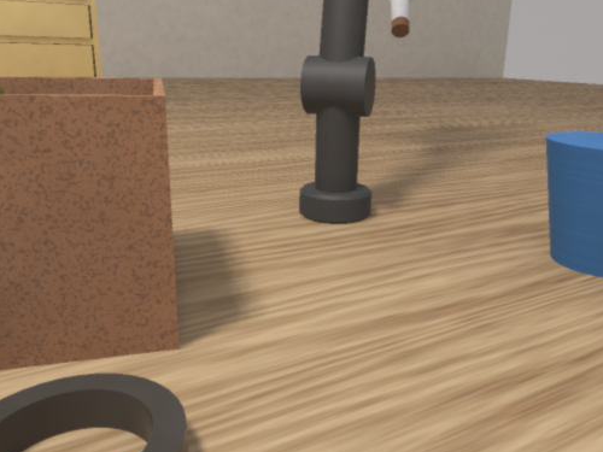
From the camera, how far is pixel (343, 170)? 25.9 inches.
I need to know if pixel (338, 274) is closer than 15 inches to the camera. No.
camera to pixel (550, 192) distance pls 21.2 inches.
